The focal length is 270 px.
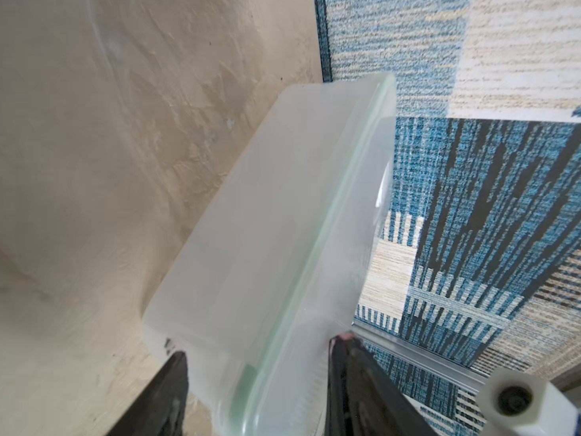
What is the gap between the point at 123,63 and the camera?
0.309 feet

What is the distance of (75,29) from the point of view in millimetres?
79

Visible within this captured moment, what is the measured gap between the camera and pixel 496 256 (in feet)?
1.226

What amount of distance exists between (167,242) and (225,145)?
6.1 cm

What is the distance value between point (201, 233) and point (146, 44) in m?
0.083

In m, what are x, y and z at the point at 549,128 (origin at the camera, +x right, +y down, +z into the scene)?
(0.218, -0.071, 0.242)

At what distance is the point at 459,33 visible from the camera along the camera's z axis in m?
0.214

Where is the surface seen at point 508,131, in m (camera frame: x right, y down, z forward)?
(0.198, -0.074, 0.258)

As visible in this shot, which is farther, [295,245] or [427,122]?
[427,122]

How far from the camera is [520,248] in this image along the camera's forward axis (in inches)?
13.66

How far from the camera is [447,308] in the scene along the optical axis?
0.505m

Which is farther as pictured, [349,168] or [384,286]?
[384,286]

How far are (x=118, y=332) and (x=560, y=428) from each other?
217mm

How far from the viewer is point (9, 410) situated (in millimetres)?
84

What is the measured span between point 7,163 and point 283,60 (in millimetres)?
167

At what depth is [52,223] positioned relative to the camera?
0.084m

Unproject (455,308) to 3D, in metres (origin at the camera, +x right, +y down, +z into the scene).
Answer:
(0.286, 0.147, 0.494)

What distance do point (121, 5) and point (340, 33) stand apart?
0.209 m

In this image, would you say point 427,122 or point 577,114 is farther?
point 427,122

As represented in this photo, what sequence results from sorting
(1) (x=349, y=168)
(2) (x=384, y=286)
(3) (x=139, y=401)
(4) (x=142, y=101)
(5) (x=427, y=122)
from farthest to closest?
1. (2) (x=384, y=286)
2. (5) (x=427, y=122)
3. (1) (x=349, y=168)
4. (4) (x=142, y=101)
5. (3) (x=139, y=401)

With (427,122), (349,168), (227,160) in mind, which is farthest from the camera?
(427,122)

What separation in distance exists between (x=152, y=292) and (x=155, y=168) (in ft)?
0.185

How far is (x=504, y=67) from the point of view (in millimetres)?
221
